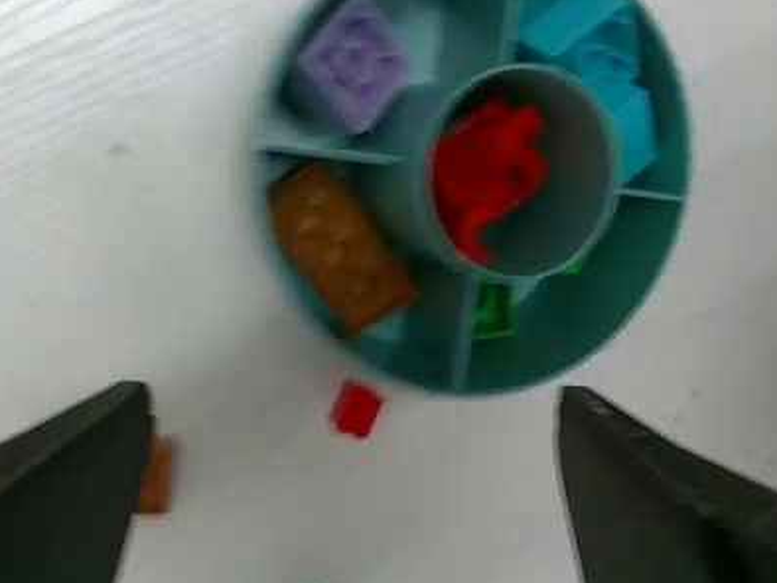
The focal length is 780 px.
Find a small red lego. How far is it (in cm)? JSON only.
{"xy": [355, 410], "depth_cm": 33.5}
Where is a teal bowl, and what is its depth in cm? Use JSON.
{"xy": [499, 325], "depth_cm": 30.8}
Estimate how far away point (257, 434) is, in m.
0.341
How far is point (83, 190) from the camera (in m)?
0.302
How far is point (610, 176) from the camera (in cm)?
23.0
